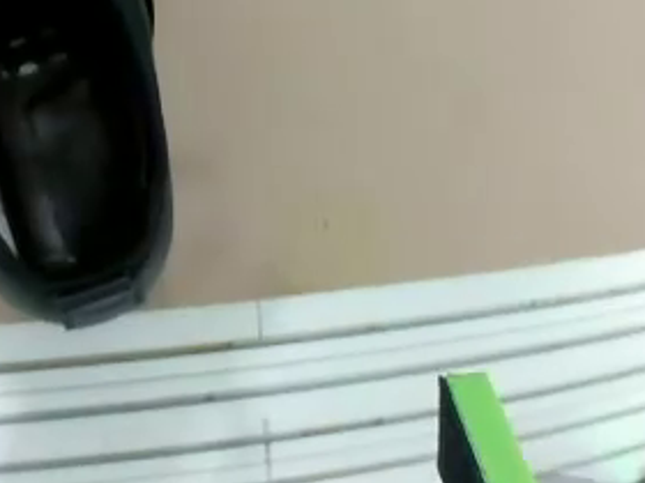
Operator: Depth comparison between the surface at (408, 175) and the surface at (634, 447): which is farther?
Robot: The surface at (634, 447).
Operator: Which is nearest the camera out of the surface at (355, 399) and the surface at (233, 164)?
Robot: The surface at (233, 164).
Operator: Based on this photo, what's the distance between the surface at (420, 325) and the surface at (487, 240)? Give it in centimeters.
Robot: 15 centimeters.
Operator: Please report the distance between the lens and the surface at (420, 325). Give it in centimeters.
Robot: 52 centimeters.
Operator: Check whether the distance from the camera to the surface at (487, 240) exceeds 80 centimeters. Answer yes or no.
Robot: No.
